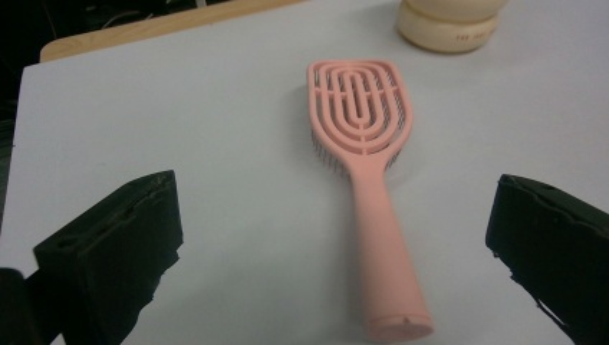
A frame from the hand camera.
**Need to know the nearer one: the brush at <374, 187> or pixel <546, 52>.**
brush at <374, 187>

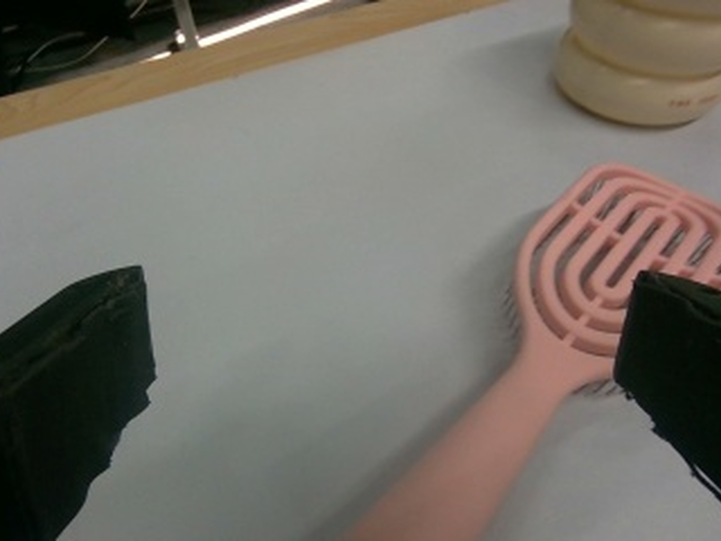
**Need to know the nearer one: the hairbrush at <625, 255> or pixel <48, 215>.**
hairbrush at <625, 255>

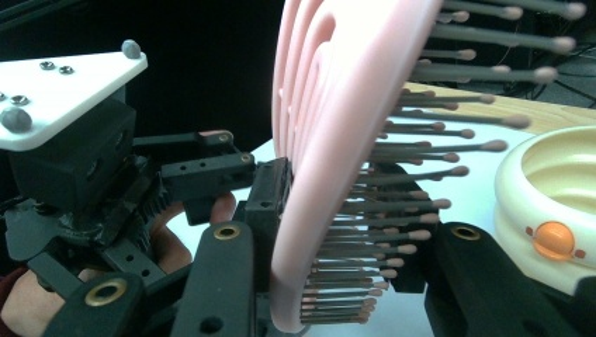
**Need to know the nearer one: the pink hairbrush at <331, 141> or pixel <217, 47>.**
pink hairbrush at <331, 141>

